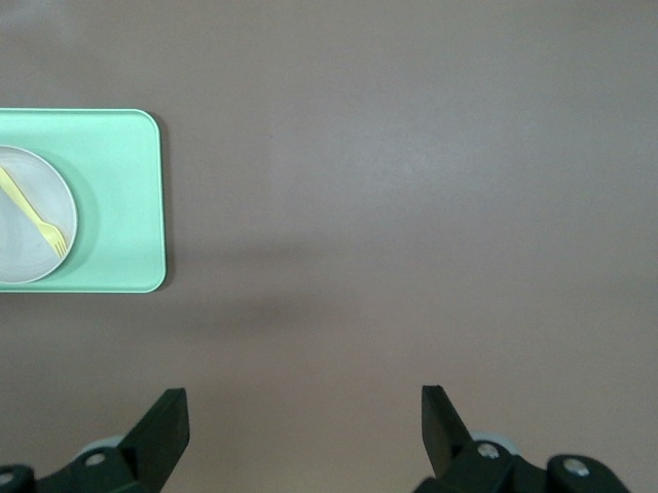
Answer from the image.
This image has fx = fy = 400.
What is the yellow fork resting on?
A pale round plate
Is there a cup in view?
No, there is no cup in view.
What distance separates the plate at pixel (21, 252) from the camera, in cm?
58.7 centimetres or so.
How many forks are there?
One fork
Please give distance of the plate at pixel (21, 252) from the tray at pixel (118, 195). (Unit: cm)
17.2 centimetres
